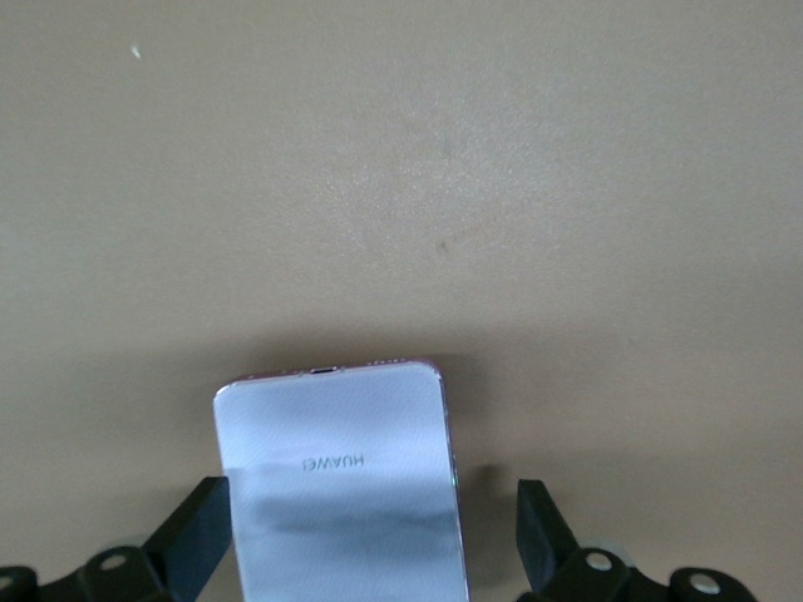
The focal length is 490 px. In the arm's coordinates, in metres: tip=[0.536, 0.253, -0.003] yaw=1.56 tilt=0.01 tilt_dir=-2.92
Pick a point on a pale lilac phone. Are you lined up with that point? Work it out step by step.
Pale lilac phone: at (343, 483)
Going straight down, the gripper lands at: (374, 490)
Gap right in the image ≈ -0.009 m
Gap up in the image ≈ 0.007 m
Image right, in the arm's axes = (cos(yaw), sin(yaw)) = (cos(1.56), sin(1.56)) = (0.011, 1.000)
Image up, in the arm's axes = (-sin(yaw), cos(yaw)) = (-1.000, 0.011)
Move = gap right × image right + gap up × image up = -0.009 × (0.011, 1.000) + 0.007 × (-1.000, 0.011) = (-0.007, -0.009) m
New position = tip + move = (0.536, 0.253) + (-0.007, -0.009) = (0.529, 0.244) m
Length of the move = √((-0.007)² + (-0.009)²) = 0.011 m
Lined up (within 0.02 m)? 0.011 < 0.02, so yes
